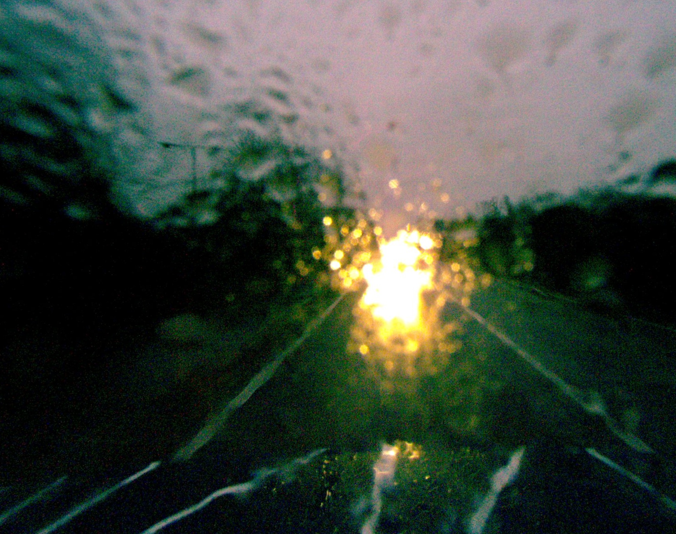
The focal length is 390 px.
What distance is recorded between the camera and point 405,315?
940cm

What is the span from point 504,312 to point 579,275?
11576mm

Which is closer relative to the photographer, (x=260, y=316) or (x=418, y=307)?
(x=418, y=307)

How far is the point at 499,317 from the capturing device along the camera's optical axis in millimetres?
8716

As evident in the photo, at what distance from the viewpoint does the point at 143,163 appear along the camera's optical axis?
53.9ft

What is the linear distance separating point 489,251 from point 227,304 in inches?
1151

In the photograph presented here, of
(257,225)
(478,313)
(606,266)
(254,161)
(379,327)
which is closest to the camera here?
(379,327)

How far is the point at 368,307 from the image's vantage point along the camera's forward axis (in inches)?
426

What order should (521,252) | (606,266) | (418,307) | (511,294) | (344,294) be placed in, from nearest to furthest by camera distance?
(418,307) → (511,294) → (344,294) → (606,266) → (521,252)

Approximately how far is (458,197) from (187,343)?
7454 mm

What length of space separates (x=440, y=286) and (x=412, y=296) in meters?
3.09

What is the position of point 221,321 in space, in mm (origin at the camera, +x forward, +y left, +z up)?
(10892, 2967, -1431)

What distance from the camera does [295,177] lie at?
2761 inches

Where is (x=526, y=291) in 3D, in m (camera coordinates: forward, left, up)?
(14.87, -7.60, -1.00)

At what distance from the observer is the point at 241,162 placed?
177 feet

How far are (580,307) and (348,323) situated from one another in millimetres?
6574

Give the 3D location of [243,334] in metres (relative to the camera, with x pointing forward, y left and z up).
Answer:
(9.25, 2.06, -1.50)

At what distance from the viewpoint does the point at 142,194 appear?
1720 cm

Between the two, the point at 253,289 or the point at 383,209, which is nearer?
the point at 383,209

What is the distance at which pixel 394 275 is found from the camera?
95.4 feet

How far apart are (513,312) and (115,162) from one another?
1837cm

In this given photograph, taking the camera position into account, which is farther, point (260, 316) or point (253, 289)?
point (253, 289)

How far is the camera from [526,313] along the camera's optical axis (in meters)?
9.07
